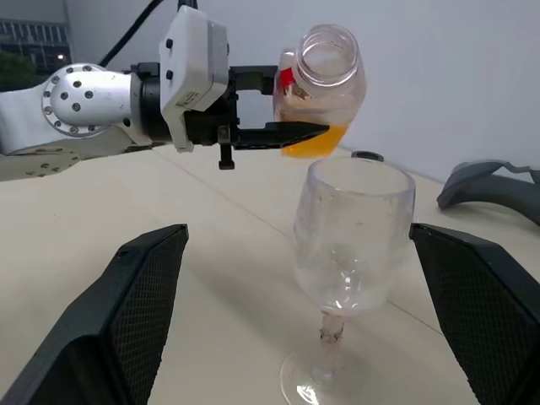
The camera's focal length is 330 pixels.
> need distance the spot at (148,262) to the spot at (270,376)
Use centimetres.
22.2 cm
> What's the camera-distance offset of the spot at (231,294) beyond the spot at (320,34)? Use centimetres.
12.8 cm
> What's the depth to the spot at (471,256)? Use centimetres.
7.4 cm
